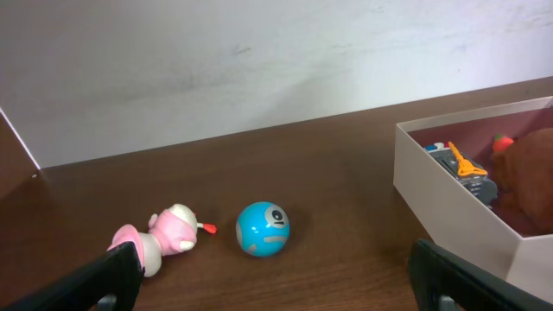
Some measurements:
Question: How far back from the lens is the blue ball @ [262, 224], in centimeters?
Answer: ~28.8 cm

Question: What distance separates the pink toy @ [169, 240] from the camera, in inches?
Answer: ~12.6 in

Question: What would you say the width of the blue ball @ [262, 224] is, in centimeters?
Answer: ~5.7 cm

